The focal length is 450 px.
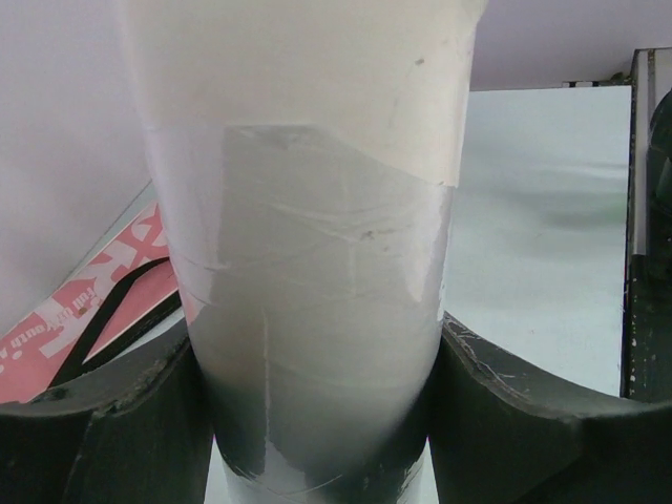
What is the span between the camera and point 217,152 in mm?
66

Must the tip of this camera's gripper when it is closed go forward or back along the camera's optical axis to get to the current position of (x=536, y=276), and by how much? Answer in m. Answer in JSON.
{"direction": "forward", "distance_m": 0.303}

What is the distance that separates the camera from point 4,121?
592mm

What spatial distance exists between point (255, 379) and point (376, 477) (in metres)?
0.042

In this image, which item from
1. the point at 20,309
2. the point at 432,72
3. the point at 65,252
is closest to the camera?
the point at 432,72

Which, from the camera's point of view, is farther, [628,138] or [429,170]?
[628,138]

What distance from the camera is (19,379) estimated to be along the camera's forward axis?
52.6 cm

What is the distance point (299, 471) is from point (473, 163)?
21.42 inches

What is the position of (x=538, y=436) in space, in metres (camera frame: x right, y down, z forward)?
(0.029, 0.026, 0.064)

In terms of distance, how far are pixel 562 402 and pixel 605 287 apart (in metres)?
0.420

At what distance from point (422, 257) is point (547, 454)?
36 millimetres

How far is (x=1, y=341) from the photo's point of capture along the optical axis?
0.576 meters

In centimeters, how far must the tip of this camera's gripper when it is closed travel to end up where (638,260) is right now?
40.5

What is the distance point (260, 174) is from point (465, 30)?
0.037 metres

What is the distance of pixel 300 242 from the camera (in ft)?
0.236

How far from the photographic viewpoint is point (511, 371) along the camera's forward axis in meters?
0.087

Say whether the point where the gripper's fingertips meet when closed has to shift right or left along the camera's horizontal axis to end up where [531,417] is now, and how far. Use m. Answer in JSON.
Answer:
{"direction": "right", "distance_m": 0.032}

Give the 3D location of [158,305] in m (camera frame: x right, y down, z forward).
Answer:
(-0.220, 0.066, 0.555)

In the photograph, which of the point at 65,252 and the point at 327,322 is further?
the point at 65,252

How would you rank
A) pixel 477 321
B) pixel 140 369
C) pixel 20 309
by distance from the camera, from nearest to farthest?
pixel 140 369
pixel 477 321
pixel 20 309

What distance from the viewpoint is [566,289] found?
434 mm

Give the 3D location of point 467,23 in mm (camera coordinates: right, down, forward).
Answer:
(20, -34, 67)

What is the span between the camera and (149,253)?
0.623 metres

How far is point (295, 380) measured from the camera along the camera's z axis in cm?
8.7

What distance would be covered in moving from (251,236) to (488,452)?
58 millimetres

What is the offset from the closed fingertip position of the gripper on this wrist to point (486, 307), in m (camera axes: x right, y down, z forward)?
(0.151, 0.036, 0.295)

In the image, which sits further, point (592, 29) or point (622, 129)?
point (592, 29)
